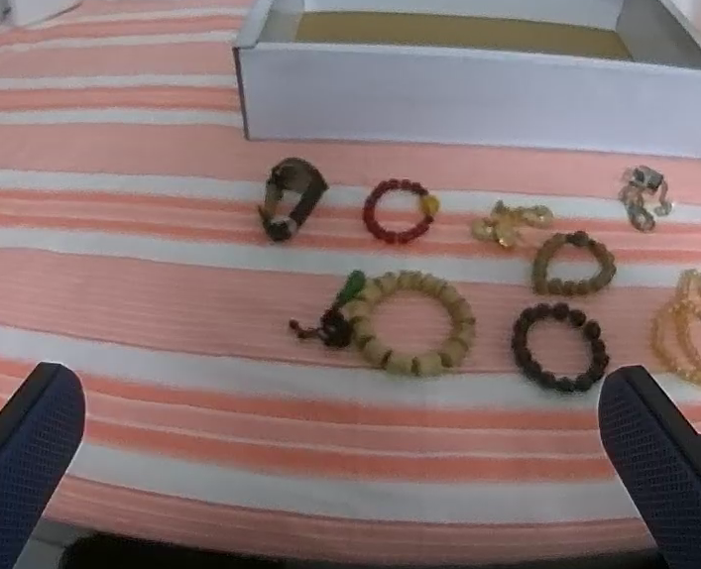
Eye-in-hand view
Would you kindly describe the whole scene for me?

A surface covered with a pink, orange and white striped cloth holds a collection of beaded bracelets and small shiny pieces. A pale open box sits behind them, and two dark textured gripper fingers reach in from the lower left and right.

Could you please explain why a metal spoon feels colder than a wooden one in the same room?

Metal conducts heat away from your hand faster than wood does, so it feels colder even at the same temperature.

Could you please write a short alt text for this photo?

Several beaded bracelets and other small pieces lie on a striped cloth in front of an open box, between two dark gripper fingers.

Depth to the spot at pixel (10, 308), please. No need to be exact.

Maybe 17 inches.

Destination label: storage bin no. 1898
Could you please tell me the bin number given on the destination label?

Bin no. 1898

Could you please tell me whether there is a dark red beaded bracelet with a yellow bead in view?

Yes, there is.

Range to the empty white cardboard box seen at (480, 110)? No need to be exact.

Roughly 21 inches.

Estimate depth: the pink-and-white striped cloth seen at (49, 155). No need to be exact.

Depth: 22 inches.

